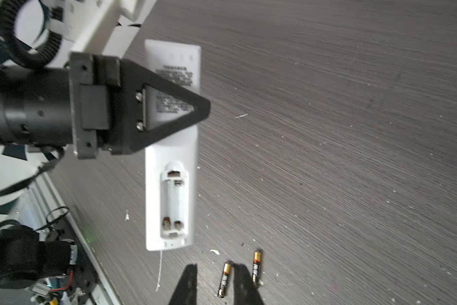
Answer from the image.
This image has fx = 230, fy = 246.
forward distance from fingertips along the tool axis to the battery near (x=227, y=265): 16.3 cm
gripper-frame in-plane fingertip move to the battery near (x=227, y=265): right: 1.8 cm / down: 21.0 cm
